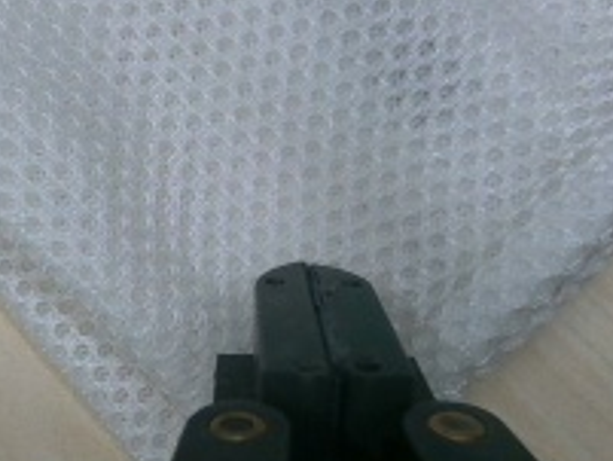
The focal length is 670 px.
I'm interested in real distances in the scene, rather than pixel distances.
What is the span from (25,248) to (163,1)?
0.049m

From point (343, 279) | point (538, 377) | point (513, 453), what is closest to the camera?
point (513, 453)

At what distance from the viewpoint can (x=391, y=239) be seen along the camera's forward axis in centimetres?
10.0

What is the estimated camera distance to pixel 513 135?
0.103 metres

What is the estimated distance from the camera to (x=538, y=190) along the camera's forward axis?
0.101m

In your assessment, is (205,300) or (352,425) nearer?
(352,425)

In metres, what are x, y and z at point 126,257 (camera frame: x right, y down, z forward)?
(-0.027, 0.004, 0.099)

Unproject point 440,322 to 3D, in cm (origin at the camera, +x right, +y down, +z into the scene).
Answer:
(1.9, 1.3, 9.8)

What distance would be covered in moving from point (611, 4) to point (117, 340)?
90mm

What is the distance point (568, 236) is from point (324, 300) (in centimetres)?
3.8

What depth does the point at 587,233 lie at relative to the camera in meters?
0.099

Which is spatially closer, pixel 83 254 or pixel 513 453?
pixel 513 453

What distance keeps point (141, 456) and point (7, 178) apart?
0.175 feet

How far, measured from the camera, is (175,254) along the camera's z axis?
99 millimetres

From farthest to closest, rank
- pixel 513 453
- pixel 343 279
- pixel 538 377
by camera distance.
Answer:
1. pixel 538 377
2. pixel 343 279
3. pixel 513 453

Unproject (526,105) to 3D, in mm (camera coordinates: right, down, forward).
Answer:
(32, -18, 104)

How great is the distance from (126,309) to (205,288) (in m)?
0.012

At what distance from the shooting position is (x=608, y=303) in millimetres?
117

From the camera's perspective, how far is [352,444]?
0.071 metres

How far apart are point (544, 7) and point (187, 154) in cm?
5.9

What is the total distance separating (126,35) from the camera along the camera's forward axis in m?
0.121

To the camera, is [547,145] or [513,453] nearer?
[513,453]

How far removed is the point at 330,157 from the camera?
10.3cm
